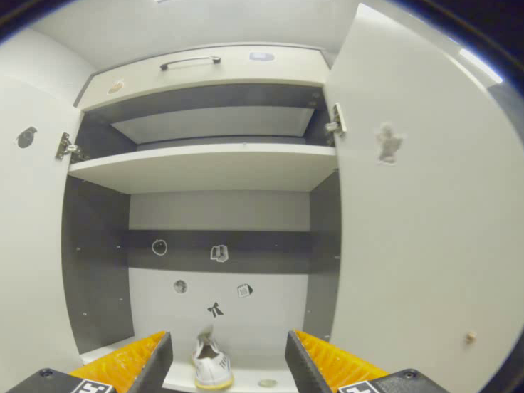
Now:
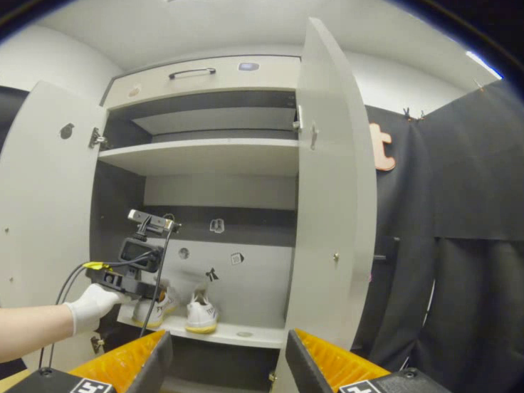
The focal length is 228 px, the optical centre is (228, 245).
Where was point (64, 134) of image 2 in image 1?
[23, 142]
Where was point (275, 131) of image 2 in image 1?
[288, 137]
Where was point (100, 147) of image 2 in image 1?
[70, 158]
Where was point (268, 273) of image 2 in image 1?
[282, 306]
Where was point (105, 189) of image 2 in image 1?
[79, 210]
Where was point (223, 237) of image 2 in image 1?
[227, 266]
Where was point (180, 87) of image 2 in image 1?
[175, 78]
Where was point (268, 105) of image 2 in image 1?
[284, 104]
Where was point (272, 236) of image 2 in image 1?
[286, 263]
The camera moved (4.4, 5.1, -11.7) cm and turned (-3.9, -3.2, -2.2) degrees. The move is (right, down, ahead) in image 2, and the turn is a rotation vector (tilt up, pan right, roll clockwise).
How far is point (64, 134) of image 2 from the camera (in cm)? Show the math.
Match in image 1: (23, 142)
Lens distortion: too large to triangulate
Estimated depth ≈ 33.0 cm
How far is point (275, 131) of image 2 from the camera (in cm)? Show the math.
Match in image 1: (288, 137)
Lens distortion: too large to triangulate
Estimated depth ≈ 62.5 cm
